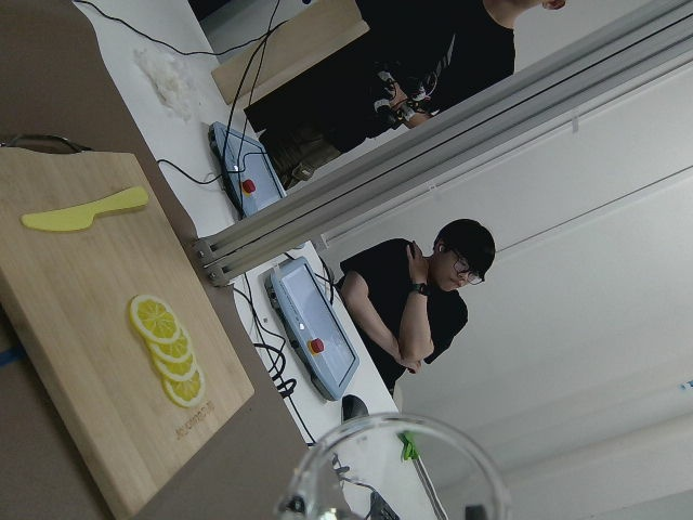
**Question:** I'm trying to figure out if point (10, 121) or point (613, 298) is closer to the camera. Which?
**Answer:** Point (10, 121)

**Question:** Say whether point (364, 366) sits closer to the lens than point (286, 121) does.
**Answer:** Yep

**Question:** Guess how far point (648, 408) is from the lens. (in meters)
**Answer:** 2.27 meters

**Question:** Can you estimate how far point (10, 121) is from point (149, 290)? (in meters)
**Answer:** 0.21 meters

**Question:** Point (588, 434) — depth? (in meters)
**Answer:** 2.31 meters

